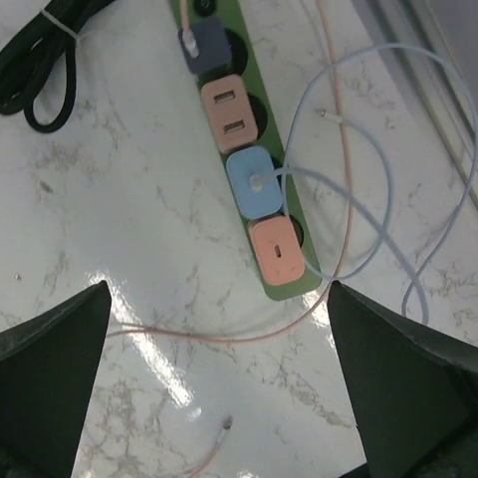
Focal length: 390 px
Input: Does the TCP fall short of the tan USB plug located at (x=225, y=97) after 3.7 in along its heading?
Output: Yep
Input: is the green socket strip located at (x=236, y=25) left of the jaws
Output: Nope
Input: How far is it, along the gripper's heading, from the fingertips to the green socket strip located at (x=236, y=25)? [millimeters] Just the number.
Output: 208
